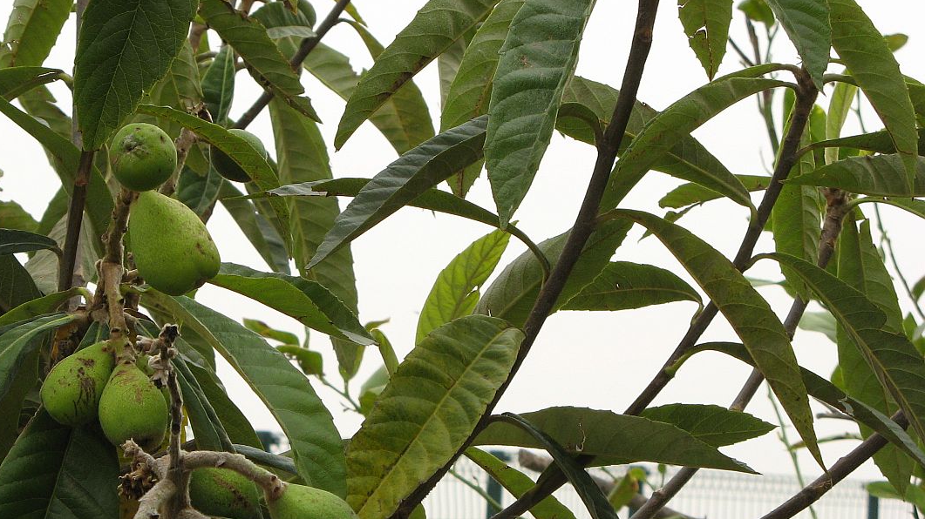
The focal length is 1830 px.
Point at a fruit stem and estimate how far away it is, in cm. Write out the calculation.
Location: (238, 467)
Edges: (182, 454), (287, 487)
Size in the image = √((287 − 182)² + (487 − 454)²) = 110 px
Actual size ≈ 3.7 cm
Depth = focal length × actual size / size in the image = 1830 × 3.7 / 110 = 61.6 cm
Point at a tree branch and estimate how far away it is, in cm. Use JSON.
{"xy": [577, 228], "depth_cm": 74.1}
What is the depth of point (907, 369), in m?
0.774
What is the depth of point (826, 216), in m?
0.961
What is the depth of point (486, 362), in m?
0.731
